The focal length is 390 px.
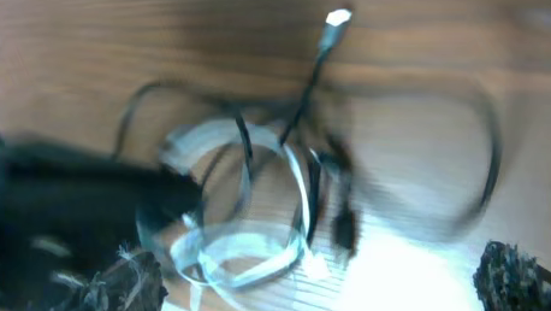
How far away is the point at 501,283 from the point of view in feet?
0.268

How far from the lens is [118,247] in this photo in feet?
0.591

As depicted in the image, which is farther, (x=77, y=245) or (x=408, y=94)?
(x=408, y=94)

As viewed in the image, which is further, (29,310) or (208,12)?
(208,12)

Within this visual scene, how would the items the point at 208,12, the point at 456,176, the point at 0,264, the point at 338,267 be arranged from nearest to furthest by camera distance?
the point at 0,264, the point at 456,176, the point at 338,267, the point at 208,12

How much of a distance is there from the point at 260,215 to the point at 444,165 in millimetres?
144

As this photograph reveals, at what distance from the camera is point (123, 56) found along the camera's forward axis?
0.379m

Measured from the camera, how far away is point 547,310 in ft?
0.216

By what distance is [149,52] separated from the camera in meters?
0.361

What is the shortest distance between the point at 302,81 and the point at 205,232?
0.154 meters

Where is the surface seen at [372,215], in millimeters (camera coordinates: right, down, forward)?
(66, 40, 260)

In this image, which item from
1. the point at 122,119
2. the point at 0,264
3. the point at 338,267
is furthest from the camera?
the point at 122,119

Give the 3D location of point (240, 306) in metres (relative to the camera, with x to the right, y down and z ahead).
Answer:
(-0.028, 0.124, 0.326)

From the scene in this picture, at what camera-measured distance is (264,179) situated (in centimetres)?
30.5

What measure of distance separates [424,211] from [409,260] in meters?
0.034

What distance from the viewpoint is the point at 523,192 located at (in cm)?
21.1

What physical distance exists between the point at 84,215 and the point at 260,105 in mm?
165

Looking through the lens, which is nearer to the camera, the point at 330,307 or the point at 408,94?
the point at 408,94

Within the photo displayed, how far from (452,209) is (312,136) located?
10.6 cm

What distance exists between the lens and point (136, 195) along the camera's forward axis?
6.89 inches

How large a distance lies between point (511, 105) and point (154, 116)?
0.287 m

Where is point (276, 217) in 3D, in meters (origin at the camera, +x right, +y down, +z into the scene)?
(0.001, 0.047, 0.301)

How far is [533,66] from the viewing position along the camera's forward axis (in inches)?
8.04
